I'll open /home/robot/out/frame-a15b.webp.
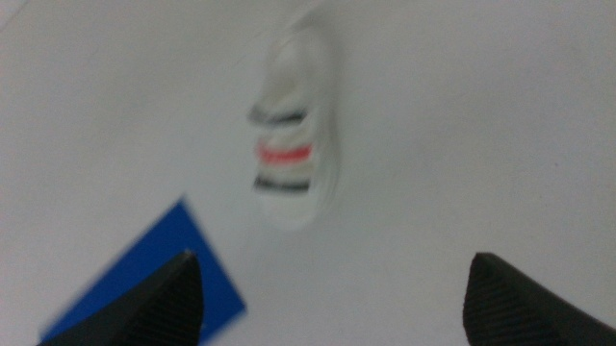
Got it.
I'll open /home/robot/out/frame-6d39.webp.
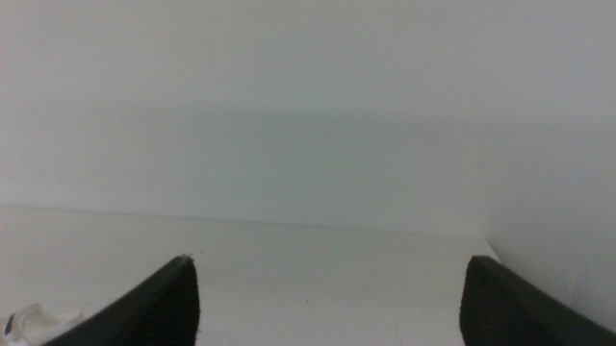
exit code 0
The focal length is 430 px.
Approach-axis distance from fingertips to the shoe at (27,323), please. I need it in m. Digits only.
0.245
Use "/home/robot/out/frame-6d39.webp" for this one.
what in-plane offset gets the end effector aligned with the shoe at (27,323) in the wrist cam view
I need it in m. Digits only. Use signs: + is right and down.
-0.280, 0.212
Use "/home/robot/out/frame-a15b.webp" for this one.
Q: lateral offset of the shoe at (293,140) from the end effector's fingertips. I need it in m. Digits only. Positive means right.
-0.015
